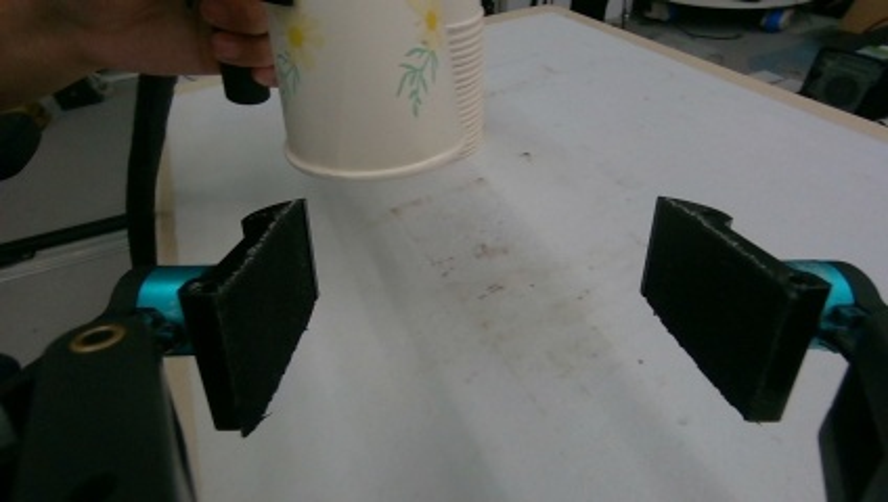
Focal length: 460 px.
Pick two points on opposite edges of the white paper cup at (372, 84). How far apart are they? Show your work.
Actual size: about 5.9 cm
Endpoints: (281, 97), (451, 73)
Size in the image = sqrt((451 - 281)^2 + (97 - 73)^2) = 172 px
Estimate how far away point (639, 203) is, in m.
0.31
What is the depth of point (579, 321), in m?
0.24
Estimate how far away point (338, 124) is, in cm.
15.1
